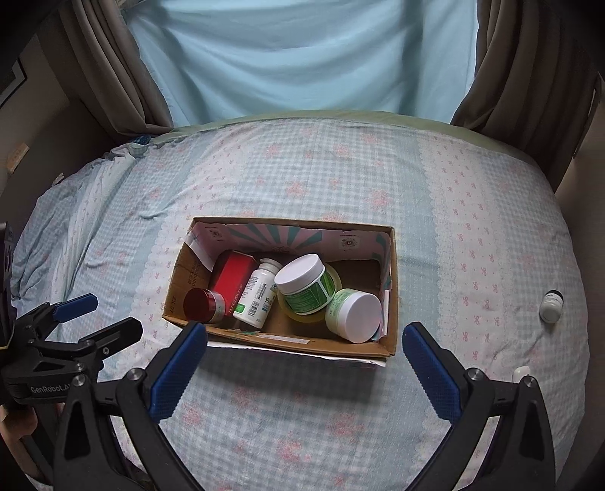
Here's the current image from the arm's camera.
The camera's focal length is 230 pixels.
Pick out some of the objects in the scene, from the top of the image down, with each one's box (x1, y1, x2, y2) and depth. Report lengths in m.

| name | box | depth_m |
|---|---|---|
| cardboard box | [163, 217, 399, 365] | 0.358 |
| red box | [208, 250, 258, 316] | 0.360 |
| green white jar | [275, 254, 335, 315] | 0.283 |
| small white bottle | [233, 258, 283, 330] | 0.329 |
| red jar | [183, 288, 225, 324] | 0.301 |
| green white jar | [326, 289, 382, 343] | 0.275 |

